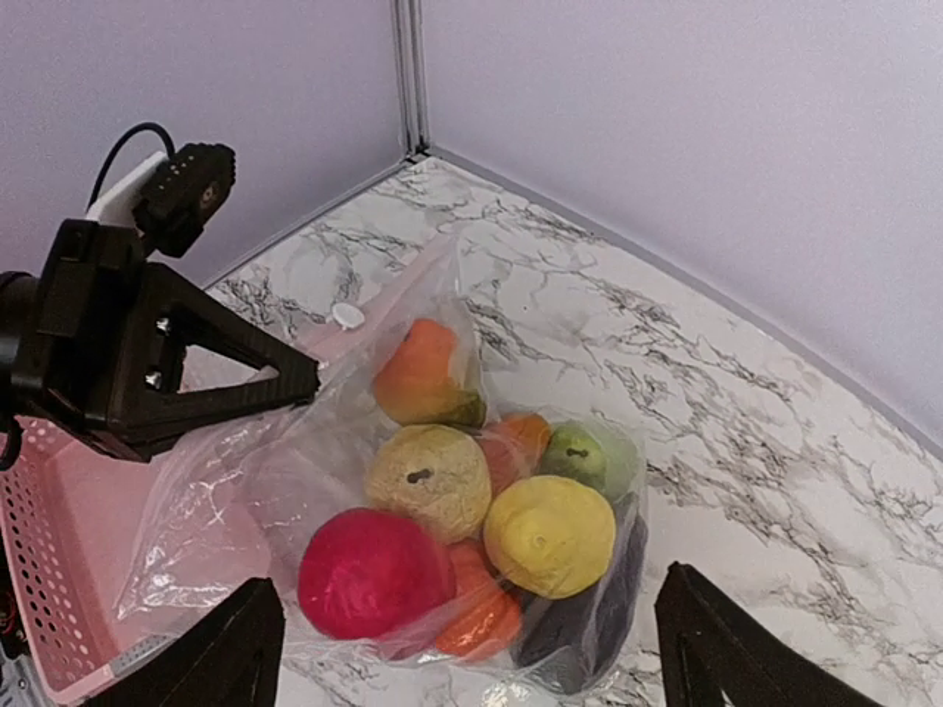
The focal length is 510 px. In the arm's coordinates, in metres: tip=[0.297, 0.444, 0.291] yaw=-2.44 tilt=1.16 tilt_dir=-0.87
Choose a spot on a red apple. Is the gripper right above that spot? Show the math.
Red apple: pixel (373, 570)
Where the gripper would land: (468, 677)
Gap right in the picture: about -0.040 m
Gap up in the picture: about 0.035 m
Picture right, in the arm's axes = (cos(yaw), sin(yaw)) = (cos(-2.44), sin(-2.44)) = (-0.764, -0.645)
Picture up, in the arm's axes = (-sin(yaw), cos(yaw)) = (0.645, -0.764)
Move = gap right * picture right + gap up * picture up = -0.040 * (-0.764, -0.645) + 0.035 * (0.645, -0.764) = (0.053, -0.001) m
Goal = tip + move = (0.297, 0.444) + (0.053, -0.001) = (0.350, 0.443) m
Length of the move = sqrt(0.053^2 + (-0.001)^2) = 0.053 m
Lined up (within 0.02 m)? 0.053 >= 0.02, so no
